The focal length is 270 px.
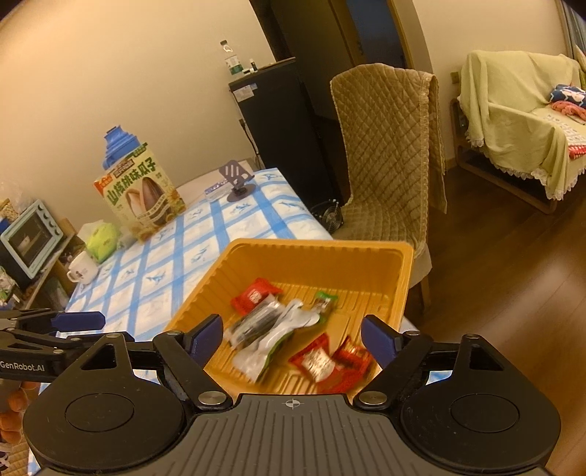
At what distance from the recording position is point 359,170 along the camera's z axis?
96.6cm

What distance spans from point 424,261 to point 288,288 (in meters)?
0.64

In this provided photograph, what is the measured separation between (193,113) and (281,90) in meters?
0.50

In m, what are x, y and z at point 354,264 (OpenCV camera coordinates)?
(0.077, 0.013, 0.332)

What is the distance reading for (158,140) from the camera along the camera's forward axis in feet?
4.00

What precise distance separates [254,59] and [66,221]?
1.44 meters

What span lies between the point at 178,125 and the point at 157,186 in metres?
0.69

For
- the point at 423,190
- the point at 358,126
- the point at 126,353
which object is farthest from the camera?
the point at 358,126

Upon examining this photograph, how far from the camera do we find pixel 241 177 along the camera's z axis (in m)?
0.70

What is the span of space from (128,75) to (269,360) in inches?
57.63

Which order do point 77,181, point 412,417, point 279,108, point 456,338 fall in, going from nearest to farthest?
point 412,417 < point 456,338 < point 279,108 < point 77,181

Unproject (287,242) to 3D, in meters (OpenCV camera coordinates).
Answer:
(-0.006, -0.014, 0.375)

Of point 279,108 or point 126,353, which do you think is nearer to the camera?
point 126,353

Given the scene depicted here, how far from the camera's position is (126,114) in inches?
42.92

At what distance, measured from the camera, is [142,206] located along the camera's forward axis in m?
0.71

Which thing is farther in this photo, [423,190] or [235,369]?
[423,190]

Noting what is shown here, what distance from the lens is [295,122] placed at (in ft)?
3.54

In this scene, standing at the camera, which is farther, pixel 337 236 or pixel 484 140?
pixel 484 140

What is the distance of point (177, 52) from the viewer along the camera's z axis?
98.9cm

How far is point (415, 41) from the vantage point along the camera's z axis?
1.30 metres

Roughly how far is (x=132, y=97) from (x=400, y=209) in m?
1.35

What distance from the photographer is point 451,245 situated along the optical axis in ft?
4.22

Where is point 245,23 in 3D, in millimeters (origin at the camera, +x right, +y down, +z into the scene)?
(-232, -1143, 991)
